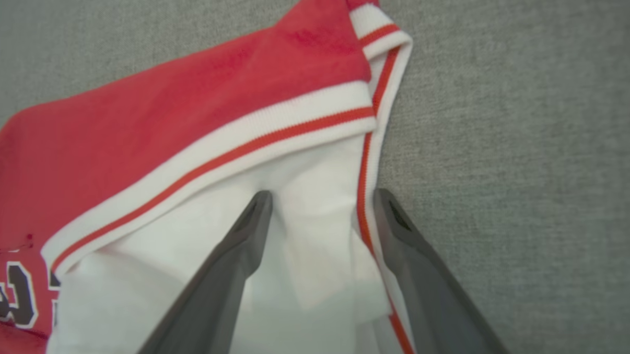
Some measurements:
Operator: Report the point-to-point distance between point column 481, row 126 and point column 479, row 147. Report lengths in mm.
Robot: 7 mm
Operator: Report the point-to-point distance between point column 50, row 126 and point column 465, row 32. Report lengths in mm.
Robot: 200 mm
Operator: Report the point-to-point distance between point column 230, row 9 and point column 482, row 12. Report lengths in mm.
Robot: 99 mm
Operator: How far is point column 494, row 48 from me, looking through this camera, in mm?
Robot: 83 mm
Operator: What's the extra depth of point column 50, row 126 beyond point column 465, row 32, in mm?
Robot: 45 mm
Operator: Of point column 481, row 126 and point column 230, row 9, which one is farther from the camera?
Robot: Point column 230, row 9
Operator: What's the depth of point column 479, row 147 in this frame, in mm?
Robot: 84 mm
